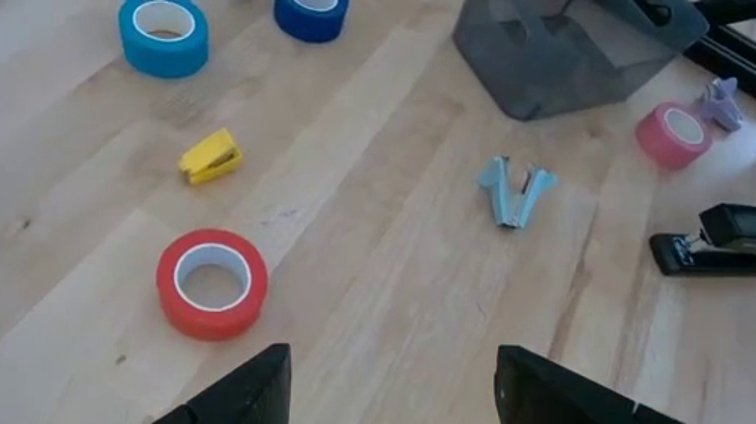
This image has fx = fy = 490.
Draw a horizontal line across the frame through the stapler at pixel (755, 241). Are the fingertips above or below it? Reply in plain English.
The fingertips appear below the stapler at pixel (755, 241) in the frame.
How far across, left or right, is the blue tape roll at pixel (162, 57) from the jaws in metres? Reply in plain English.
That's 0.140 m to the left.
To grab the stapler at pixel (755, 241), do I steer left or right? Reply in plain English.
For the stapler at pixel (755, 241), it's right.
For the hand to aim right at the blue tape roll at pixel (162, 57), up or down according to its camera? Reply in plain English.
It's up.
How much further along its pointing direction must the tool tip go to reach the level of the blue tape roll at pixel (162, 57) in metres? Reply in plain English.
Approx. 0.278 m.
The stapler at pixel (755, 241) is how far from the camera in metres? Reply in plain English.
Around 0.364 m.
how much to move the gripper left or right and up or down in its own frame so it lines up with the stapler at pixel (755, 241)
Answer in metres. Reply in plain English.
Move the gripper 0.300 m to the right and 0.045 m down.
